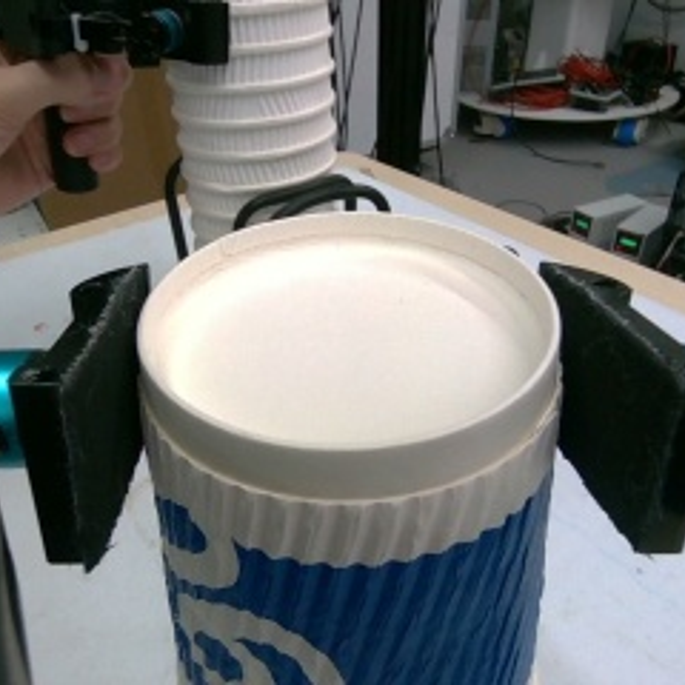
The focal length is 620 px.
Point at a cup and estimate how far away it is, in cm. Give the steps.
Pixel: (349, 392)
Endpoints: (146, 449), (552, 449)
Span in the image = 552 - 146 = 406 px
True span ≈ 5.5 cm
Depth = focal length × true span / span in the image = 620 × 5.5 / 406 = 8.4 cm
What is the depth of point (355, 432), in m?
0.076
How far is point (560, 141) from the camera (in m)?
2.679
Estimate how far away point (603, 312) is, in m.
0.088
